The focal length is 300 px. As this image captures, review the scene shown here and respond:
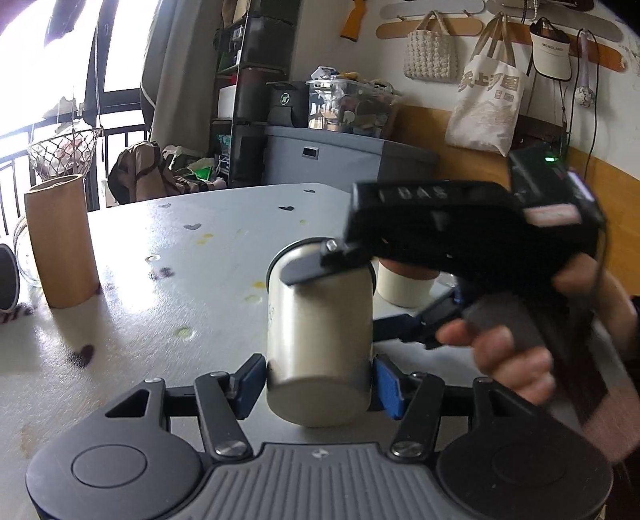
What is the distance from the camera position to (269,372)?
13.6cm

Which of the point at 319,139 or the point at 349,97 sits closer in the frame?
the point at 349,97

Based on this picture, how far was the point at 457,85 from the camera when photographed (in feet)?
2.90

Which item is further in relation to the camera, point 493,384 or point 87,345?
point 87,345

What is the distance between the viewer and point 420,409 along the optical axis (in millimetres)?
79

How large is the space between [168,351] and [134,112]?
6.331 ft

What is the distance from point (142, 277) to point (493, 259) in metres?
0.32

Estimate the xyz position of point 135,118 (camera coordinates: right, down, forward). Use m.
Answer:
(-1.149, -1.079, 1.361)

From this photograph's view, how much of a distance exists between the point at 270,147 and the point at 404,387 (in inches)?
55.77

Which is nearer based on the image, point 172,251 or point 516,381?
point 516,381

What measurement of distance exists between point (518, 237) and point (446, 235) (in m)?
0.04

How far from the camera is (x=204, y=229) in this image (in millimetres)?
412

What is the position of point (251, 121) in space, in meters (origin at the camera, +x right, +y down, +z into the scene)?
(-0.331, -0.821, 1.240)

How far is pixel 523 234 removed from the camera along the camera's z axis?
0.11 metres

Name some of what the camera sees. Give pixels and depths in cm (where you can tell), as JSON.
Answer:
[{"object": "cream metal cup", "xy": [318, 339], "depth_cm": 13.0}, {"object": "brown cardboard tube", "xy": [60, 244]}, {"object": "white table", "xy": [168, 280], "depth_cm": 28.4}]

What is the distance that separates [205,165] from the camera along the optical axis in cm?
146.7

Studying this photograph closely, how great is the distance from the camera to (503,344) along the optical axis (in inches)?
5.24

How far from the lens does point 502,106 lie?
681 mm
